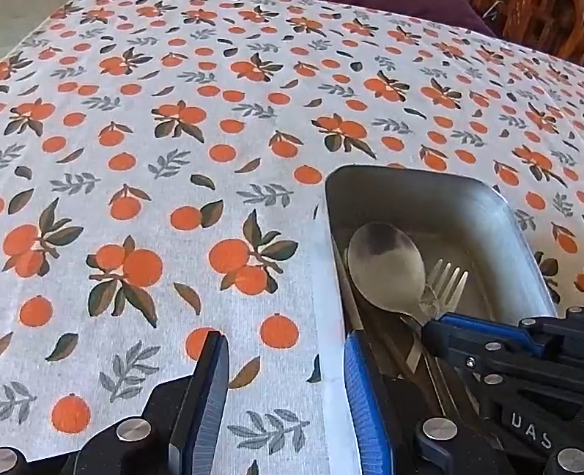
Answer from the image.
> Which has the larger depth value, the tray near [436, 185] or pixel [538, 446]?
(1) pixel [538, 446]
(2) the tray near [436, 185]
2
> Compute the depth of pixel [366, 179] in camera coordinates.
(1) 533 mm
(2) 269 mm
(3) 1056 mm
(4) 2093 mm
2
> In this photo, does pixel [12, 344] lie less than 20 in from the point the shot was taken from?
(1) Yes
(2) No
1
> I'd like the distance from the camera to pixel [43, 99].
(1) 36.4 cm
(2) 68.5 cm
1
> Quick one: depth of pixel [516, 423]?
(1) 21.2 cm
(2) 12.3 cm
2
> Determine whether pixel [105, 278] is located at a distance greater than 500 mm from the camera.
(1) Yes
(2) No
2
